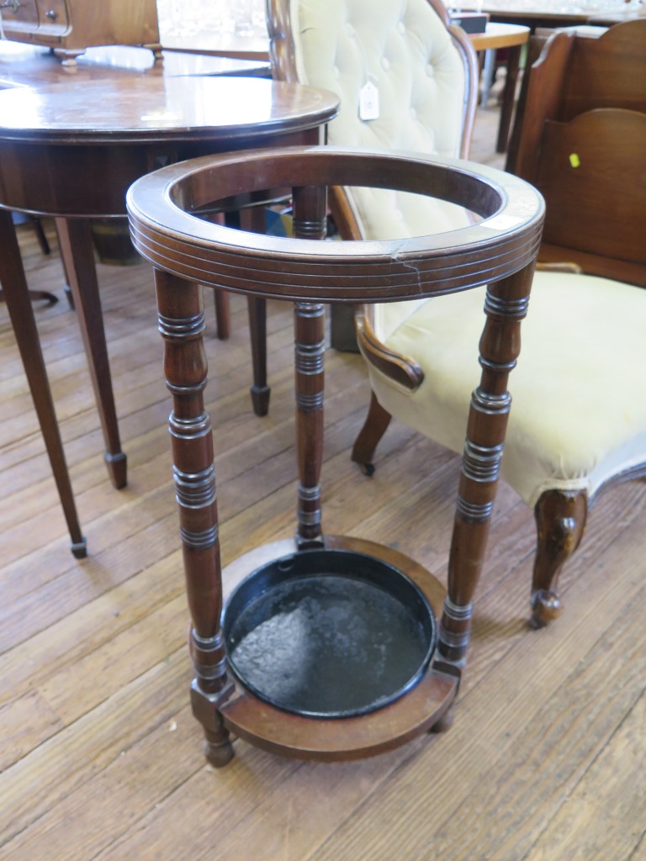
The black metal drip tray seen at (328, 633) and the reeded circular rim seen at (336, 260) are 0.59 m apart.
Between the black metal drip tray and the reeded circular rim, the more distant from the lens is the black metal drip tray.
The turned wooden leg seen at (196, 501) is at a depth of 0.98 m.
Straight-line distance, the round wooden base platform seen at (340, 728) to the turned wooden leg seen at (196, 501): 0.31 m.
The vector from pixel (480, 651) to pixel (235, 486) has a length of 0.51 m.
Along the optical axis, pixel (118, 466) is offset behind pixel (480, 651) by 0.26 m.
